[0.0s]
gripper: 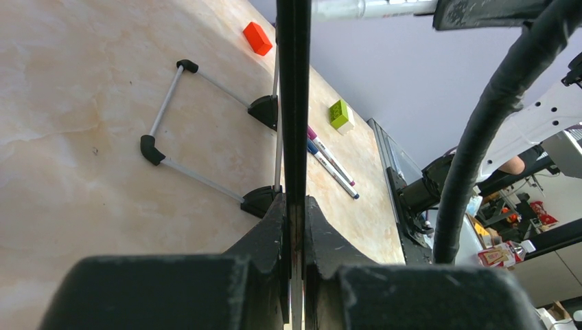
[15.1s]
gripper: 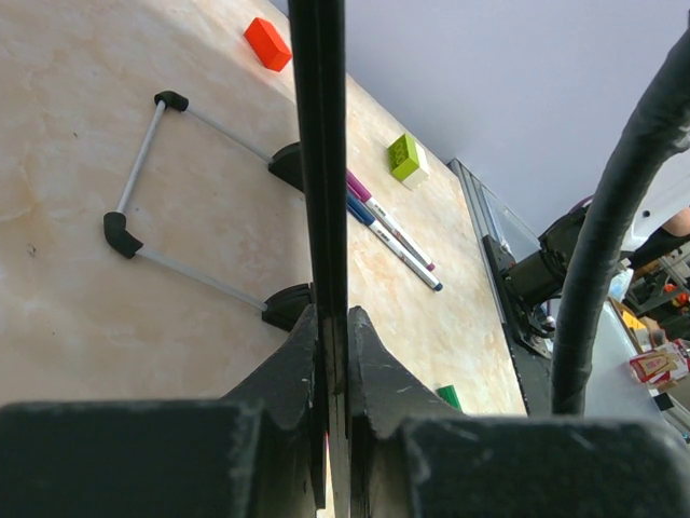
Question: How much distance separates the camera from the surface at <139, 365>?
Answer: 208 mm

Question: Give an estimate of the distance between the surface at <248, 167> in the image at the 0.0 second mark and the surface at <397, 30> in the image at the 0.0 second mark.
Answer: 599 mm

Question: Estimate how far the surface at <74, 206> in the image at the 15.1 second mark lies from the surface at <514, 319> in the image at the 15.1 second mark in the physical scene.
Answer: 500 mm

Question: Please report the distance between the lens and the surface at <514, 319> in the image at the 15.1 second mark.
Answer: 578 mm

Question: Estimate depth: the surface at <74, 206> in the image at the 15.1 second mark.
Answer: 230 mm

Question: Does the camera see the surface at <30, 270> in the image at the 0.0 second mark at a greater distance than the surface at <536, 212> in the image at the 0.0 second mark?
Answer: no

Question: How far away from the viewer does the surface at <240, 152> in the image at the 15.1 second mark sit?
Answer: 366 mm

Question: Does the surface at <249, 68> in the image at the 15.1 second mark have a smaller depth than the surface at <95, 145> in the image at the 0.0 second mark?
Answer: no

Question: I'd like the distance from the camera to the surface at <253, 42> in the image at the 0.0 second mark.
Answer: 510 mm

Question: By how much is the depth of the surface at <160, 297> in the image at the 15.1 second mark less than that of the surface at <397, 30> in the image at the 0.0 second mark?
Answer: 484 mm

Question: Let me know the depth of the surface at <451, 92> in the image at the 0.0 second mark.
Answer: 813 mm

